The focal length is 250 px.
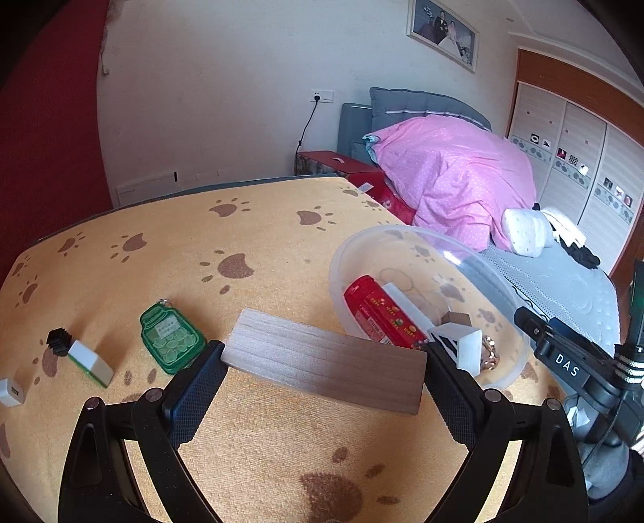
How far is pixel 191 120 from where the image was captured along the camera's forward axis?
3.517 feet

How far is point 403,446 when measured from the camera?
0.458ft

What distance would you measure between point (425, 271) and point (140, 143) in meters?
1.54

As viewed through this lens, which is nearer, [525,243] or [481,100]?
[525,243]

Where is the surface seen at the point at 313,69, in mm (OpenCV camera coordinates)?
(-56, -1294, 1182)

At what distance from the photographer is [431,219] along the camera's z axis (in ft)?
3.63

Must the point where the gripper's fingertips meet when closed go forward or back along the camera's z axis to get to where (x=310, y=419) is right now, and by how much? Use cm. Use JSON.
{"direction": "forward", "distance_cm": 2.2}

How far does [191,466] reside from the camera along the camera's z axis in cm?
10.9

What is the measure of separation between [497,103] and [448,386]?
3.67 m

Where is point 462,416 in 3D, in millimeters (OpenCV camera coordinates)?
(49, 50, 66)

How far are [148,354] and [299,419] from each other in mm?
137

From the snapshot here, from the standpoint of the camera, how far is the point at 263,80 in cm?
111.2

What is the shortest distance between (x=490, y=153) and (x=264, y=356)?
152.2cm

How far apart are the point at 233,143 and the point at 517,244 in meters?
1.68

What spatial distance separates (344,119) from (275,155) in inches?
21.60

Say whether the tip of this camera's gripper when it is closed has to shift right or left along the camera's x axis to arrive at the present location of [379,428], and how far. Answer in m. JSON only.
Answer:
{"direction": "right", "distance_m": 0.041}

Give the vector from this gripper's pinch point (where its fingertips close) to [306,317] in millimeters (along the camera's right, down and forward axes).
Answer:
(-14, 5, 91)

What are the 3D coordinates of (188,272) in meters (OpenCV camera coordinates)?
(-0.147, -0.001, 0.244)

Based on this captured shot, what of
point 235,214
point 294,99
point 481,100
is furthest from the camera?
point 481,100

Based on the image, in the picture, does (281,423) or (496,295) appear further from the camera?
(496,295)

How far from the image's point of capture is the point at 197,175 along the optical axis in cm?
129.5

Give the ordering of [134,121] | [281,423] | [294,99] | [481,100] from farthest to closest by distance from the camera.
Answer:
[481,100] > [294,99] > [134,121] > [281,423]

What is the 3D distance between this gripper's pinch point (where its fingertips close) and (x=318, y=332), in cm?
2.3

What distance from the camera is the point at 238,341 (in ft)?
0.34

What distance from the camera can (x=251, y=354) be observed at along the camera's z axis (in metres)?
0.10

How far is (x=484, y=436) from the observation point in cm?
4.9
